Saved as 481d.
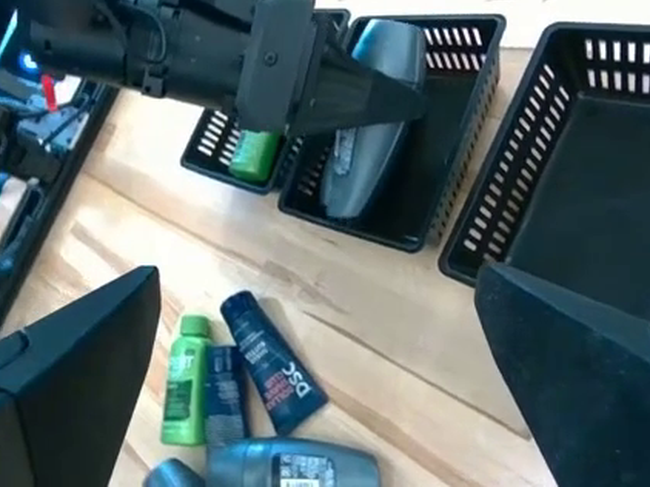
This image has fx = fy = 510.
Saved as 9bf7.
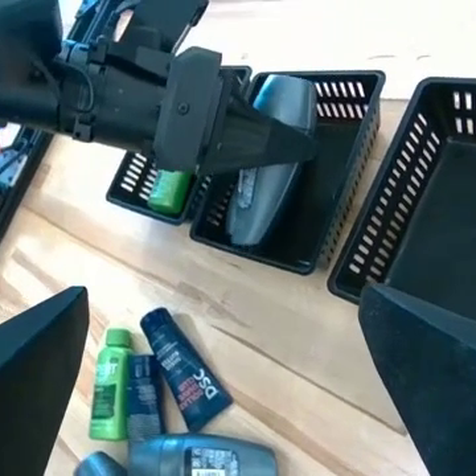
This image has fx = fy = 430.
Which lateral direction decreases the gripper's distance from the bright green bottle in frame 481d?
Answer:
Left
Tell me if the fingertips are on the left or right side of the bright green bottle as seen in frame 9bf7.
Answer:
Right
